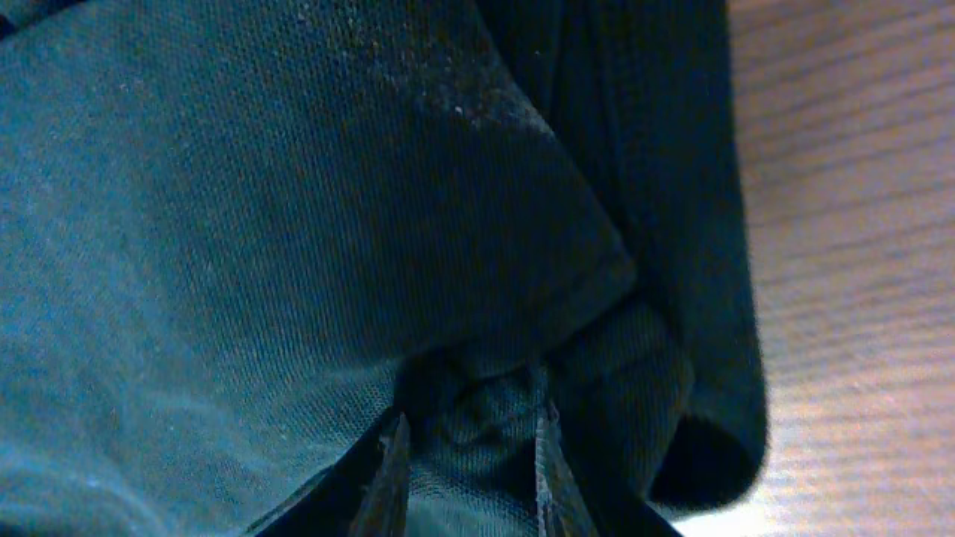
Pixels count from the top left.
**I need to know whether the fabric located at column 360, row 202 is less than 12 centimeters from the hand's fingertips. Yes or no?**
yes

